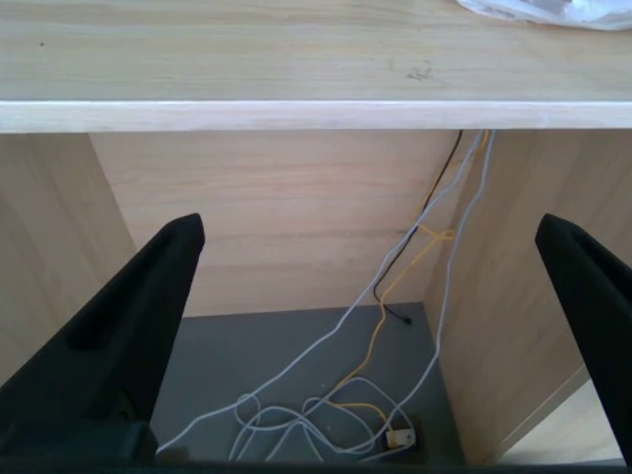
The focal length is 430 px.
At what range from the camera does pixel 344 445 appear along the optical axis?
1007 millimetres

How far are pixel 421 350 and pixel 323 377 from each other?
0.277 metres

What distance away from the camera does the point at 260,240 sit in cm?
101.3

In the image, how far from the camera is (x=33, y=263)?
621 mm

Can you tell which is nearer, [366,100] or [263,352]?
[366,100]

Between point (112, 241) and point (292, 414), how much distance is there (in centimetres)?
57.3

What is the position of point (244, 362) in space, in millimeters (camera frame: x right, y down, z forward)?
(-187, 329, 1129)

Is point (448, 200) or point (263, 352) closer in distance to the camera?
point (448, 200)

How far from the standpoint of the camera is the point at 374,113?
0.227m

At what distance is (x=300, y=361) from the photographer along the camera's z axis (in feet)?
3.713

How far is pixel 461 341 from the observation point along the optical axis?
38.57 inches

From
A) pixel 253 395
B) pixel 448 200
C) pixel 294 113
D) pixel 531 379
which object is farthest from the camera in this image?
pixel 253 395

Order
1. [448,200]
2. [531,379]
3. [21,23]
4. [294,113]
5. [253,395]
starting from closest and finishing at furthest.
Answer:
1. [294,113]
2. [21,23]
3. [531,379]
4. [448,200]
5. [253,395]

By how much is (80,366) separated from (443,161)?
34.57 inches

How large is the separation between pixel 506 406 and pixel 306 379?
494mm

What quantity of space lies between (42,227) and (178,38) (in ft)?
1.618

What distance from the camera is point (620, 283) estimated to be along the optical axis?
99mm

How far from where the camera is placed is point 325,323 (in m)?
1.200

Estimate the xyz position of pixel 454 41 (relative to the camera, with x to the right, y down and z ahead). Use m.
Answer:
(0.094, -0.132, 0.289)

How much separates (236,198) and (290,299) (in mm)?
391

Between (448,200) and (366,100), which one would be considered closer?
(366,100)

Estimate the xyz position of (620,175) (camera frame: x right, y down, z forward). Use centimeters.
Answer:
(37.2, -7.5, 50.7)

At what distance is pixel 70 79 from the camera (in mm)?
232
